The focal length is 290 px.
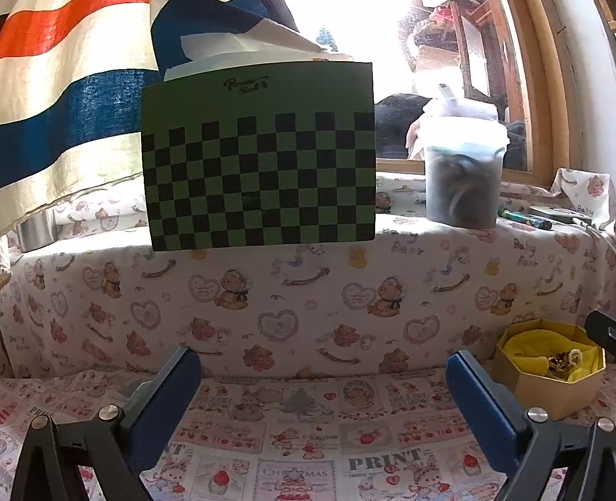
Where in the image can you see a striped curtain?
(39, 93)

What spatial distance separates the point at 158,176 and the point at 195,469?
0.691 feet

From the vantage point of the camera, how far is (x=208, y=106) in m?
0.174

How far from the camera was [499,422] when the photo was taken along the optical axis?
57 millimetres

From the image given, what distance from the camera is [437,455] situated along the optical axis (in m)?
0.154

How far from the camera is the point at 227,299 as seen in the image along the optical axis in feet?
0.783

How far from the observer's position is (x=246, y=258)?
0.752 ft

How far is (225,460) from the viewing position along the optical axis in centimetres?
16.2

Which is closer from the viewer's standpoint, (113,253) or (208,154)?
(208,154)

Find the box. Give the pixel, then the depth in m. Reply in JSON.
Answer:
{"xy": [550, 391], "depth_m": 0.149}

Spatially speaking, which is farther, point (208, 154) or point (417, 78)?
point (417, 78)

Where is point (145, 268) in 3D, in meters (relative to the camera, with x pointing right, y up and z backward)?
(-0.145, -0.014, -0.231)

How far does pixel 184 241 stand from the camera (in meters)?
0.204

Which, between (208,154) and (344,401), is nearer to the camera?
(208,154)

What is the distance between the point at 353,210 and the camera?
198 mm

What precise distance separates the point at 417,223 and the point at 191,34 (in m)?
0.251

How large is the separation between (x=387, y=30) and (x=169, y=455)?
1.591m

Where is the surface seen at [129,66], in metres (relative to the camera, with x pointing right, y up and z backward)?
(-0.166, 0.173, -0.191)

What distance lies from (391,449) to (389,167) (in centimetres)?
32.3
